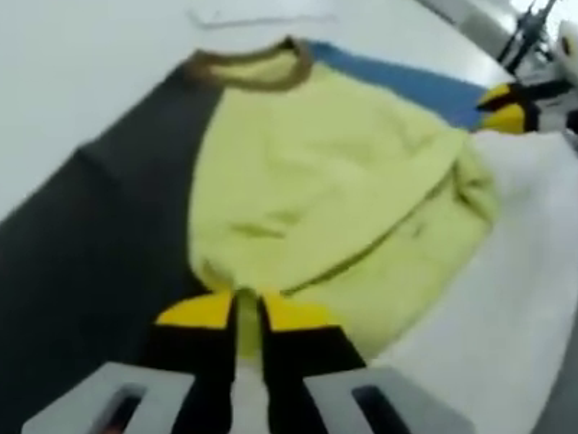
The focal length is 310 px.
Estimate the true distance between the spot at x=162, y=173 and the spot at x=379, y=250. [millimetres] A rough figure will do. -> Approximately 150 mm.
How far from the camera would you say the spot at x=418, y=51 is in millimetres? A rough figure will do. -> Approximately 442 mm.
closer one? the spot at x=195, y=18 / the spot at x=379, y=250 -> The spot at x=379, y=250.
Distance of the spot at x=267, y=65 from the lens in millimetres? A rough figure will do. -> Approximately 281 mm.
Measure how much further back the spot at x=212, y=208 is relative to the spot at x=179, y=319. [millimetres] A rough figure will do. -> Approximately 95 mm.
